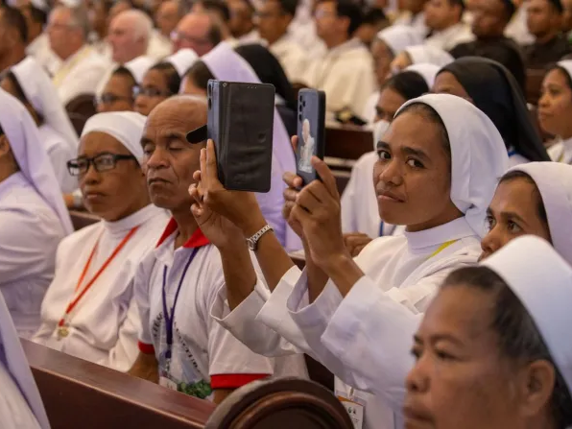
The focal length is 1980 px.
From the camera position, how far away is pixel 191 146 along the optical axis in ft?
24.0

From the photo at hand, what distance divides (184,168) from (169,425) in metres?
2.27

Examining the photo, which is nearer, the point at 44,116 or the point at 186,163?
the point at 186,163

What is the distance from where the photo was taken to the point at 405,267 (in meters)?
5.97

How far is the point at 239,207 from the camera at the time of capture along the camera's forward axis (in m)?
5.47

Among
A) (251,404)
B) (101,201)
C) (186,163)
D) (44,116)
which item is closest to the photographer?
(251,404)

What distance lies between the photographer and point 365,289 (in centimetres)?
476

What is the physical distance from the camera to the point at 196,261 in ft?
23.0

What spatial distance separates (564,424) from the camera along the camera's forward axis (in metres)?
3.77

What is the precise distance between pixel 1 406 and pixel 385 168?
54.0 inches

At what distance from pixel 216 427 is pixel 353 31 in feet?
61.2

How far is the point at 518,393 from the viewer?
3.67 metres

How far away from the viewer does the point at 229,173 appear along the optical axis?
5.21 meters

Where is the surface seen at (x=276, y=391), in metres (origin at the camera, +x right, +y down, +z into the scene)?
(-0.02, 0.38, 4.27)

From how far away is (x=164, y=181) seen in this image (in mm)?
7217

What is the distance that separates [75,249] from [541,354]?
5783mm

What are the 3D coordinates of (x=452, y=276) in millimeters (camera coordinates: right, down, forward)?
(323, 121, 3838)

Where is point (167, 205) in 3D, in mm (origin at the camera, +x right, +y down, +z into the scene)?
(-432, -31, 7201)

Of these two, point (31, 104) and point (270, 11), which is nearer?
point (31, 104)

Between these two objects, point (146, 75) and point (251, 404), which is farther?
point (146, 75)

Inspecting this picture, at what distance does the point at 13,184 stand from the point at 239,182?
16.1 ft

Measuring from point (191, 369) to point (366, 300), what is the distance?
2.28 metres

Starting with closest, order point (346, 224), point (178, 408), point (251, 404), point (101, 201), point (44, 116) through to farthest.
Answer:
point (251, 404)
point (178, 408)
point (101, 201)
point (346, 224)
point (44, 116)
